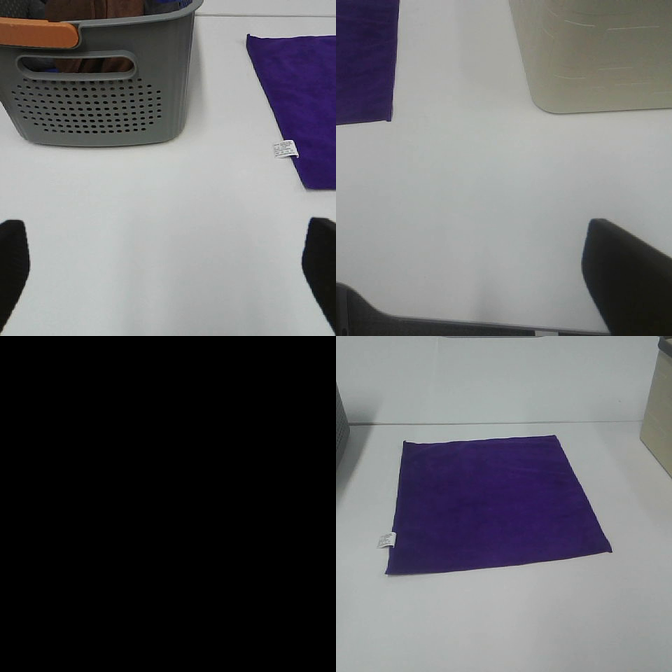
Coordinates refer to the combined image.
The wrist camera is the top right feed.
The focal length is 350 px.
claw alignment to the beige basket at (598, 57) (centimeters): right: 14.7 and up: 4.0
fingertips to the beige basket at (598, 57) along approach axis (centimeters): 24.8
